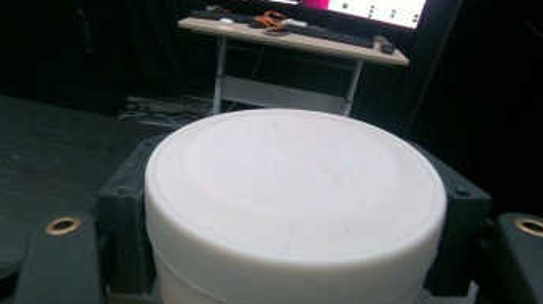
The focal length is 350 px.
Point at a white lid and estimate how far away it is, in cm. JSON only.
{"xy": [293, 199], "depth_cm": 6.5}
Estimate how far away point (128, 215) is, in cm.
7.1
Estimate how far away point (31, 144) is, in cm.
30.0
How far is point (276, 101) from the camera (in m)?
2.027
